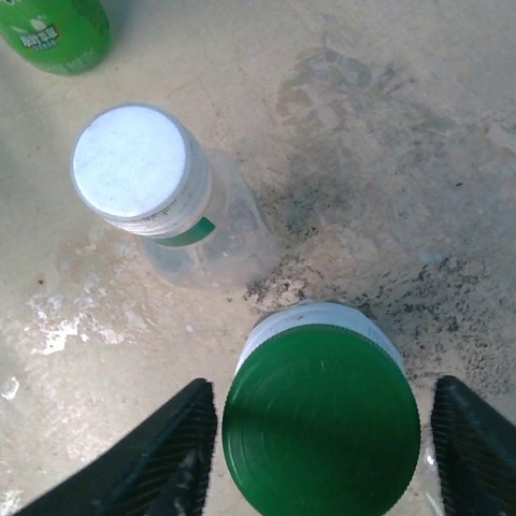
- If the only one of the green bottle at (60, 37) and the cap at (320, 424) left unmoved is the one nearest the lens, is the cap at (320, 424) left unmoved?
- yes
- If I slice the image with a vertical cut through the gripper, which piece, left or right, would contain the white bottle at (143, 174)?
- left
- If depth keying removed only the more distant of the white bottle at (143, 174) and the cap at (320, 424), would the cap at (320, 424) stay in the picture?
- yes
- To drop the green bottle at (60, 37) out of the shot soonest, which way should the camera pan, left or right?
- right
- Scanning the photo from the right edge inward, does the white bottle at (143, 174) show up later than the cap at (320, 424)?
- yes
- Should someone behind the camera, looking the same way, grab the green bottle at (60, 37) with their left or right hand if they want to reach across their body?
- right
